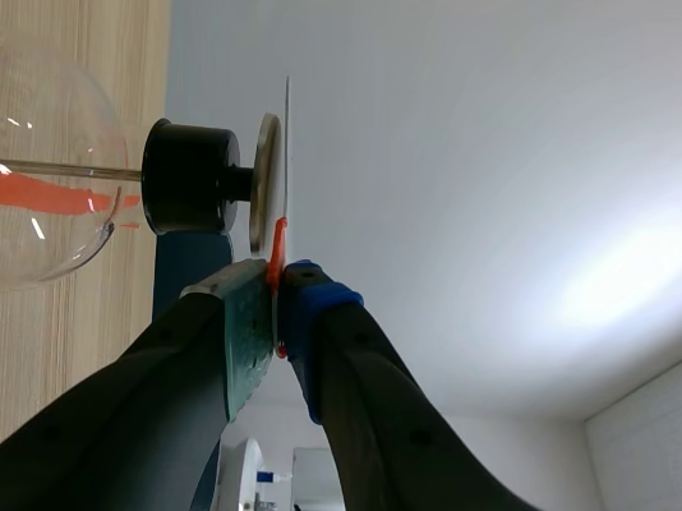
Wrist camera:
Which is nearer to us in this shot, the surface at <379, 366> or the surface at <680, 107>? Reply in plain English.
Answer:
Closer: the surface at <379, 366>
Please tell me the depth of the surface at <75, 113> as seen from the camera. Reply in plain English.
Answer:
Approximately 0.33 m.
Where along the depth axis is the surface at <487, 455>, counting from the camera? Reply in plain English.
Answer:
That's 2.67 m.
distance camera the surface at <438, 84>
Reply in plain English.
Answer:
Estimated at 1.17 m.
